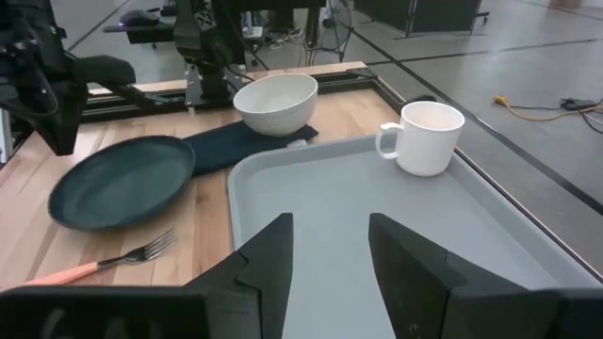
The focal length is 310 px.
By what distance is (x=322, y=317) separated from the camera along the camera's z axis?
1.010 ft

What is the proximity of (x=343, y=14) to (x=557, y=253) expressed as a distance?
3832 mm

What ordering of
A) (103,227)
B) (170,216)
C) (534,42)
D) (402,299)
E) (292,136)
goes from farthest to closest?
(534,42)
(292,136)
(170,216)
(103,227)
(402,299)

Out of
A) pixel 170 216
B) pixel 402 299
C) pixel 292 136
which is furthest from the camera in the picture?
pixel 292 136

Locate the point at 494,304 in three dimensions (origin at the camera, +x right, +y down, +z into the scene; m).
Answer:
(0.030, 0.021, 0.048)

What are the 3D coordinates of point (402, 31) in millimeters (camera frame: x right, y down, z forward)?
(1303, -1829, 3979)

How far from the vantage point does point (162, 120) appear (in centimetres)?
62.9

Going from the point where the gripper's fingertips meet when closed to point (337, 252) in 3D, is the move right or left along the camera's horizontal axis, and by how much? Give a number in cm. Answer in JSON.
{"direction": "right", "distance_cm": 3.2}

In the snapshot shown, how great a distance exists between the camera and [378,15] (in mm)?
4318

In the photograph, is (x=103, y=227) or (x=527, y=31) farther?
(x=527, y=31)

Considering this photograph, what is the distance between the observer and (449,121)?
446 mm

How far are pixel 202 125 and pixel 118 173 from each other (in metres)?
0.19

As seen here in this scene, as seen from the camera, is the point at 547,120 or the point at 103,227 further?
the point at 547,120

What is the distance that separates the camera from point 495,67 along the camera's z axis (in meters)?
3.10

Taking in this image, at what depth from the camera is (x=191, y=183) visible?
47.5cm

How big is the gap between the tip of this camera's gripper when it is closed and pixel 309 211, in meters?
0.32

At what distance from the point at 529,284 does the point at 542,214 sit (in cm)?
157.0

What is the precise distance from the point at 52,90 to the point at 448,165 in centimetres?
53.1

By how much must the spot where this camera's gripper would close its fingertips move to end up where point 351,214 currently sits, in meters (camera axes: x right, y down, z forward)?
(0.056, 0.039, 0.308)

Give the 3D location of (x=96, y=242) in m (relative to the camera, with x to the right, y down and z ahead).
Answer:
(-0.262, 0.090, 0.388)

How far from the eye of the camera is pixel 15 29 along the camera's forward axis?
0.31 metres

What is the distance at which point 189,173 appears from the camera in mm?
439

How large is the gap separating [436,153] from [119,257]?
17.15 inches

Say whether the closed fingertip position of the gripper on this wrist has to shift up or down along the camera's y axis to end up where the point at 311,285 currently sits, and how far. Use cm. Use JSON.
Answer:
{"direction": "down", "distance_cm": 10.6}

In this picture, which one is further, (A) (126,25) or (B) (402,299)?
(A) (126,25)

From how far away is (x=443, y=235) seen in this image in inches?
15.18

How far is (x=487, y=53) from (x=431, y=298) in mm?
4158
